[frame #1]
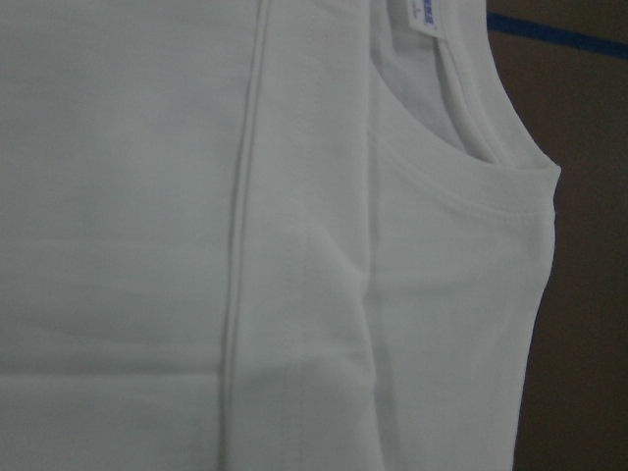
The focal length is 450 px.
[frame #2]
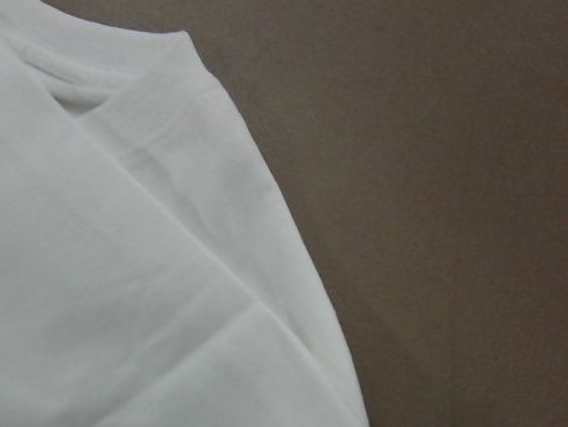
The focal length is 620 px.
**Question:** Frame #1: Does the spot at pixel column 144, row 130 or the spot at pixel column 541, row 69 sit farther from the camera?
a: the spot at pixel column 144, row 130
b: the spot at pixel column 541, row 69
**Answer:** b

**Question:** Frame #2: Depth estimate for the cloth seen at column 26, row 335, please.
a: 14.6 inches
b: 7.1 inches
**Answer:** b

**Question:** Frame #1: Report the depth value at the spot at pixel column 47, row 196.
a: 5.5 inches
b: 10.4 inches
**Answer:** a

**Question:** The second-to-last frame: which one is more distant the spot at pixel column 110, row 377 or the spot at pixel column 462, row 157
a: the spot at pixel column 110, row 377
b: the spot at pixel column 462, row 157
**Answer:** b

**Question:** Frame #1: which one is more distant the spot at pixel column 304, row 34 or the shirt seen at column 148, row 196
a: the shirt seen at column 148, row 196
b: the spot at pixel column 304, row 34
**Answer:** b

